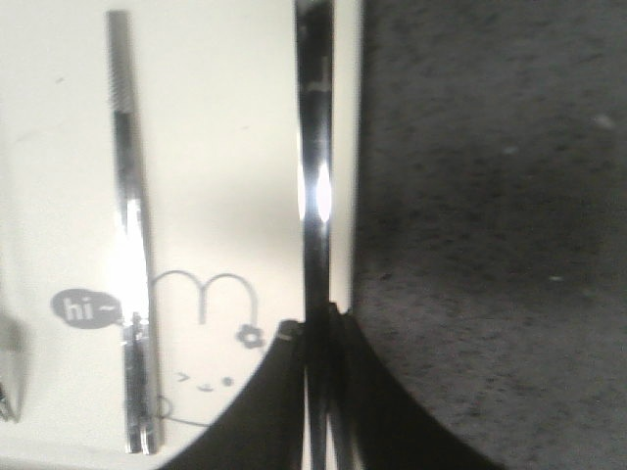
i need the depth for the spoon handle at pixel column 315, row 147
84 millimeters

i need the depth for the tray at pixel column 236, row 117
196 millimeters

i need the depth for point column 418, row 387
208 millimeters

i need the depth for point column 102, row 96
198 millimeters

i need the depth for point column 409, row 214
198 millimeters

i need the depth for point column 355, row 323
206 millimeters

